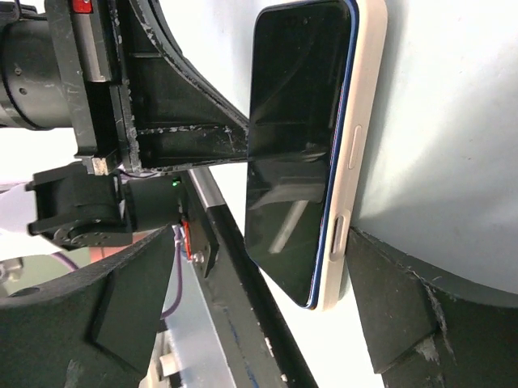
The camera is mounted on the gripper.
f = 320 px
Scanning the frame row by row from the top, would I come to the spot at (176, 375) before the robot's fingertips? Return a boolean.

false

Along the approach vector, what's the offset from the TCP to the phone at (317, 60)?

0.044 m

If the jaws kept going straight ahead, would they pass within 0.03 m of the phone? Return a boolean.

false

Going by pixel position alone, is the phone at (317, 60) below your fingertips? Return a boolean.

false

